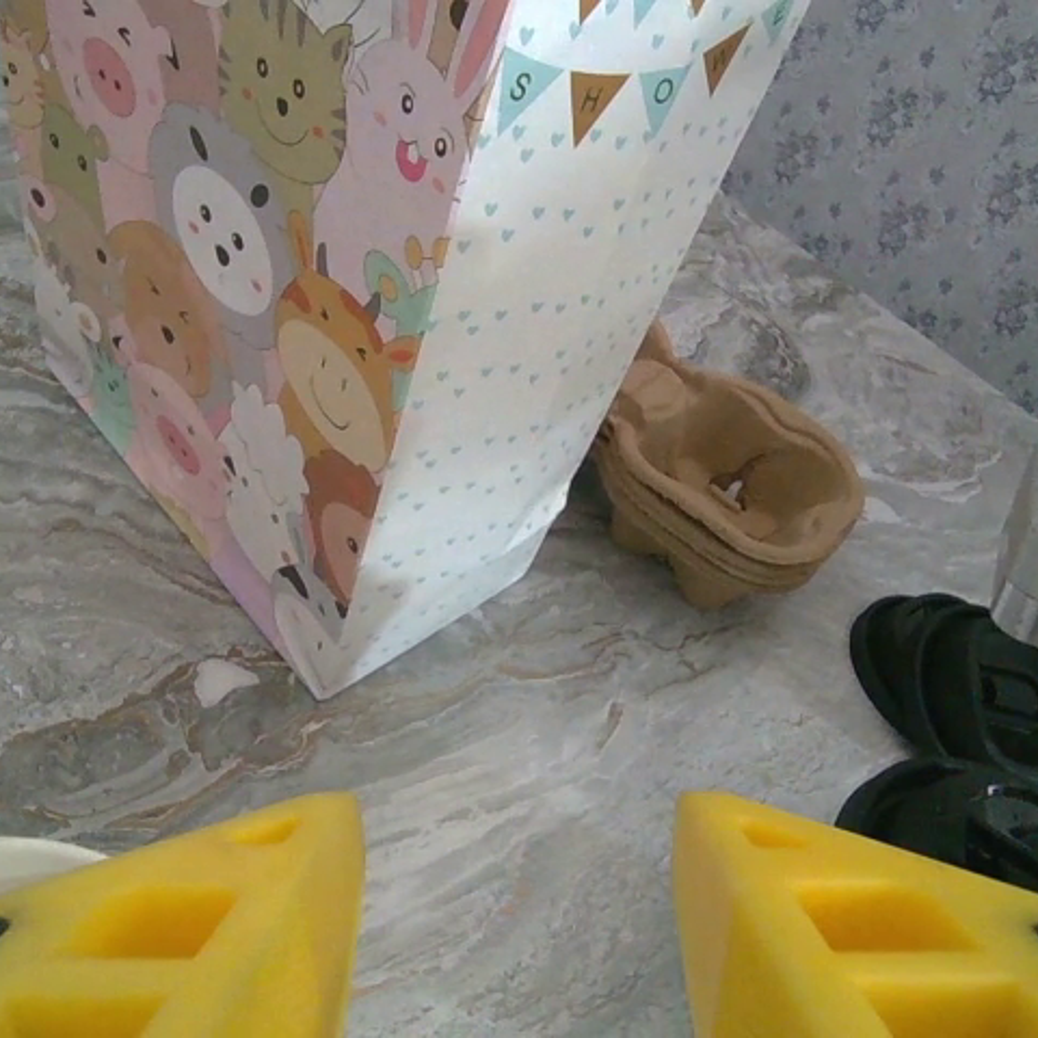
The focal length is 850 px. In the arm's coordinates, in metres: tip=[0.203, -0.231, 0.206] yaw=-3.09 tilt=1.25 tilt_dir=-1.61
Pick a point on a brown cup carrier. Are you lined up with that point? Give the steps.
Brown cup carrier: pixel (727, 485)
Spot straight below the gripper: below the image
Offset right in the image: about 0.153 m
Offset up in the image: about 0.269 m
Image right, in the arm's axes = (cos(yaw), sin(yaw)) = (cos(-3.09), sin(-3.09)) = (-0.999, -0.052)
Image up, in the arm's axes = (-sin(yaw), cos(yaw)) = (0.052, -0.999)
Move = offset right * image right + offset up * image up = 0.153 * (-0.999, -0.052) + 0.269 * (0.052, -0.999) = (-0.139, -0.277) m
Goal = tip + move = (0.203, -0.231) + (-0.139, -0.277) = (0.064, -0.508) m
Distance to move = sqrt((-0.139)^2 + (-0.277)^2) = 0.310 m
Lined up (within 0.02 m)? 0.310 >= 0.02, so no
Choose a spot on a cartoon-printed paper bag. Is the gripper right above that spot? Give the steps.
Cartoon-printed paper bag: pixel (357, 243)
Spot straight below the gripper: below the image
Offset right in the image: about -0.035 m
Offset up in the image: about 0.147 m
Image right, in the arm's axes = (cos(yaw), sin(yaw)) = (cos(-3.09), sin(-3.09)) = (-0.999, -0.052)
Image up, in the arm's axes = (-sin(yaw), cos(yaw)) = (0.052, -0.999)
Move = offset right * image right + offset up * image up = -0.035 * (-0.999, -0.052) + 0.147 * (0.052, -0.999) = (0.043, -0.145) m
Goal = tip + move = (0.203, -0.231) + (0.043, -0.145) = (0.246, -0.376) m
Distance to move = sqrt(0.043^2 + (-0.145)^2) = 0.151 m
Lined up (within 0.02 m)? 0.151 >= 0.02, so no
